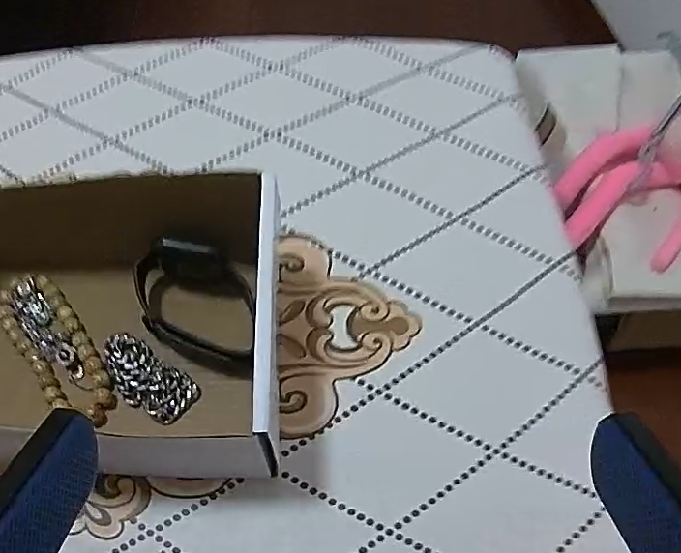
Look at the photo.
20 cm: is the point at (371, 214) farther than that from the camera? Return a boolean. true
Work out how far the open cardboard box @ (262, 303) is from the camera's viewpoint. [centimeters] Digits only. 22.0
please estimate depth for the point at (466, 258)
[centimeters] Digits only. 31.8
How far off is the point at (563, 239) from whoever took this picture in centimeters? Digits only. 32.6
